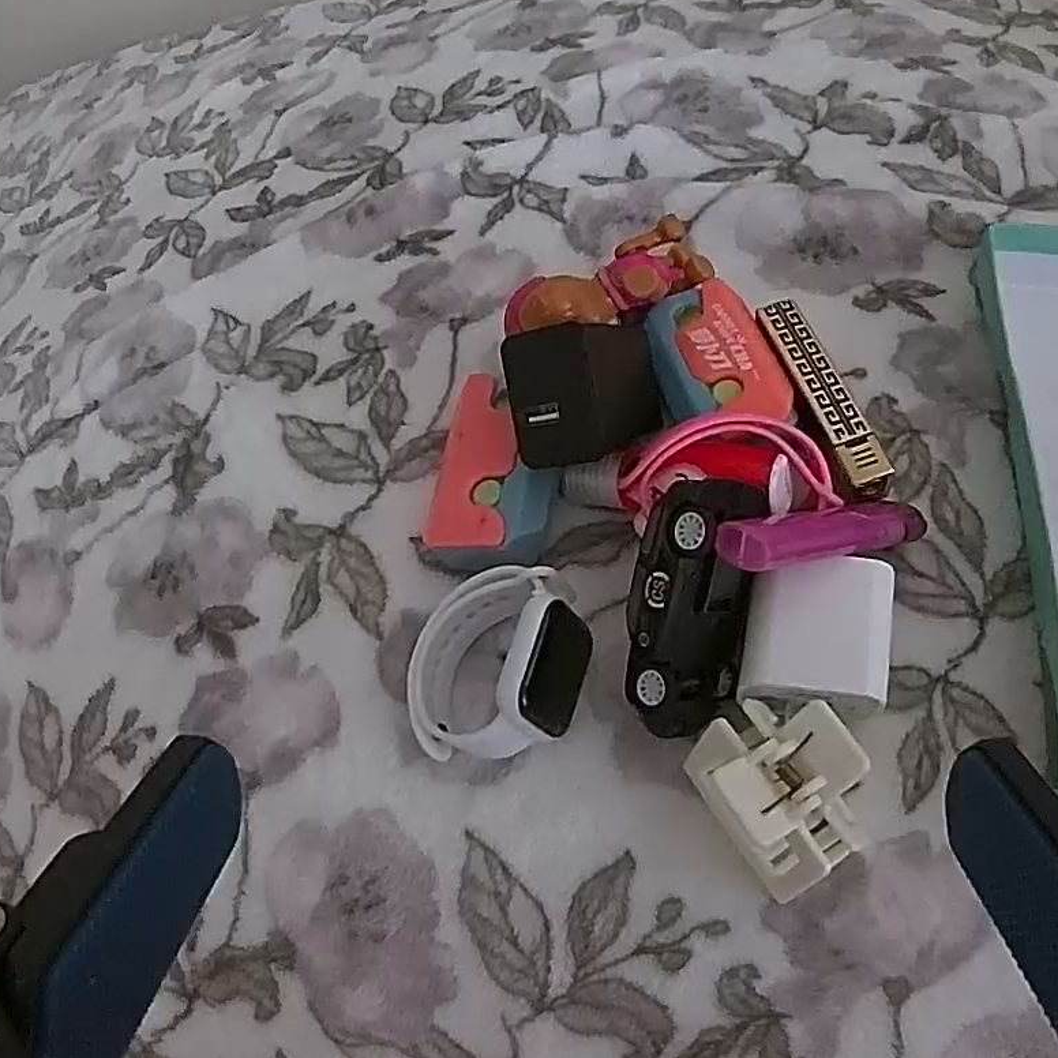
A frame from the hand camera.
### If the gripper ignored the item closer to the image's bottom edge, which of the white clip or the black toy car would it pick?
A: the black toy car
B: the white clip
A

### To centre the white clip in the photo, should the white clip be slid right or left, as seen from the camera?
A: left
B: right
A

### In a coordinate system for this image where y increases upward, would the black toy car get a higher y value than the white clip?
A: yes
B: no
A

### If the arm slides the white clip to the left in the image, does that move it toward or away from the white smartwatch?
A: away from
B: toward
B

